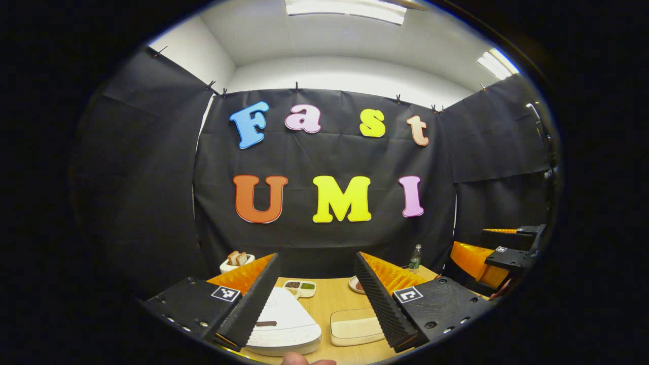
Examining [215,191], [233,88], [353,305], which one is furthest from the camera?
[233,88]

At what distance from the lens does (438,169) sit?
87.1cm

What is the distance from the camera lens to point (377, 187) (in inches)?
35.66

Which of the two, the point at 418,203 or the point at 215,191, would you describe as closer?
the point at 215,191

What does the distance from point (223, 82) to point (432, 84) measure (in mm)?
1837

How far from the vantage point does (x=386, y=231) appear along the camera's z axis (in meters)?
0.861

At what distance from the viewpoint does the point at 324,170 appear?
879 mm

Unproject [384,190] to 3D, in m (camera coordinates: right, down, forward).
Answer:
(0.350, 0.036, 0.909)

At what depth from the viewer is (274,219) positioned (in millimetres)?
792

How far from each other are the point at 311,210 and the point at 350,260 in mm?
396

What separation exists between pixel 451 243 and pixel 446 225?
0.473 feet

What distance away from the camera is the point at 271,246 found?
764 millimetres

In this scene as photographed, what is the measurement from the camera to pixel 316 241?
0.808 m

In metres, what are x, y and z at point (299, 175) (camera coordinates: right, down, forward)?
(-0.132, -0.060, 0.853)

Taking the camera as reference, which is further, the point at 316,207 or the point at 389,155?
the point at 389,155

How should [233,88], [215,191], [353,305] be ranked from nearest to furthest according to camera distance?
[353,305], [215,191], [233,88]

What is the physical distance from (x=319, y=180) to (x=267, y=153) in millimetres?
335

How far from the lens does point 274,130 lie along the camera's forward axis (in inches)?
33.99

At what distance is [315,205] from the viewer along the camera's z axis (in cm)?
83.9

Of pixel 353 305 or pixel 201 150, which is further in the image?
pixel 201 150

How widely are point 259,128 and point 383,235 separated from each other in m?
1.017

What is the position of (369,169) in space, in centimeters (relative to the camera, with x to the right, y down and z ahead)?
(26.4, -10.6, 91.4)

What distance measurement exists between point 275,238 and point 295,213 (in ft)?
0.611
